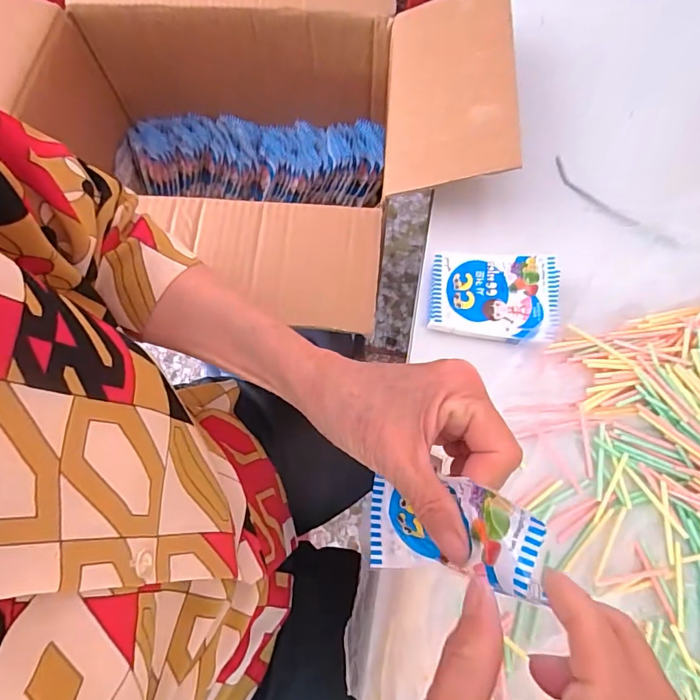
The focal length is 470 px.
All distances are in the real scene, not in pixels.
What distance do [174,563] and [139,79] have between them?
2.037ft

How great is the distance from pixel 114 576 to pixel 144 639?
41mm

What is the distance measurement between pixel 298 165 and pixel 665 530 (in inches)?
23.29

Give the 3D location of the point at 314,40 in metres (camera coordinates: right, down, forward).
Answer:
(-0.042, -0.363, 0.551)

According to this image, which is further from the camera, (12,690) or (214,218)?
(214,218)

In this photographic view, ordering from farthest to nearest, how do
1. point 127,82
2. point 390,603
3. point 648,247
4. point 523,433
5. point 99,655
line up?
1. point 127,82
2. point 648,247
3. point 523,433
4. point 390,603
5. point 99,655

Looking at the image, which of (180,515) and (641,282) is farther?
(641,282)

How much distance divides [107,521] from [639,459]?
0.37 m

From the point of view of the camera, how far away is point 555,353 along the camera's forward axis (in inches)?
15.64

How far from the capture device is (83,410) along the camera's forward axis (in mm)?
211

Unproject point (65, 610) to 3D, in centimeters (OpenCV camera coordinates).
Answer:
(-11.6, 10.6, 19.1)

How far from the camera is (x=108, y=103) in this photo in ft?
2.07

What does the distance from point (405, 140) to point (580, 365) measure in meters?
0.26

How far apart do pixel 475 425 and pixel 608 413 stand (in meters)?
0.22

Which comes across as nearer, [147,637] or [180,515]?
[147,637]

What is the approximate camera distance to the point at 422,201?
47.24 inches

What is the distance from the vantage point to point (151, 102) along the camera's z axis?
0.65 metres

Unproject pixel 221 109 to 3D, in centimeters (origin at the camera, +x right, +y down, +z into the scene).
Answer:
(-18.0, -33.6, 65.8)

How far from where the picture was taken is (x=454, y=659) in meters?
0.17

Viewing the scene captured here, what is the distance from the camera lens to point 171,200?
0.44 m

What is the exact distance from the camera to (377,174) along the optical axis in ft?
2.19

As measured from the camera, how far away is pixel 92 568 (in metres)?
0.20

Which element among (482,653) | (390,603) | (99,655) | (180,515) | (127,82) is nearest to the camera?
(482,653)
